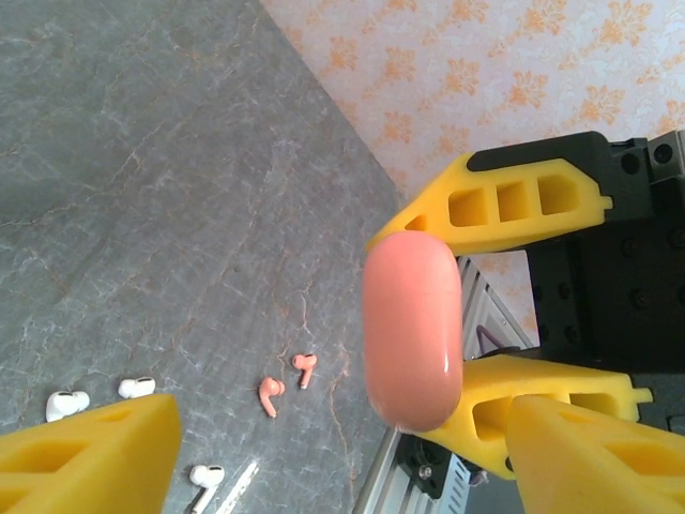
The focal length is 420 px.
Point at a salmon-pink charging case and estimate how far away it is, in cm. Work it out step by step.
Pixel: (412, 281)
Opposite edges: (410, 231), (415, 431)
Apparent size = √((415 - 410)² + (431 - 231)²) = 200 px
True size ≈ 4.2 cm
Distance from the camera = focal length · true size / apparent size = 420 · 4.2 / 200 = 8.8 cm
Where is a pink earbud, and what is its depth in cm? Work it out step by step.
Pixel: (305, 363)
Opposite edges: (304, 354), (304, 389)
Apparent size = 389 - 354 = 35 px
True size ≈ 3.1 cm
Distance from the camera = focal length · true size / apparent size = 420 · 3.1 / 35 = 37.2 cm
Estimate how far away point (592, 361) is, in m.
0.138
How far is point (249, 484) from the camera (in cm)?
31.7
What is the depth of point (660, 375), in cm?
11.1
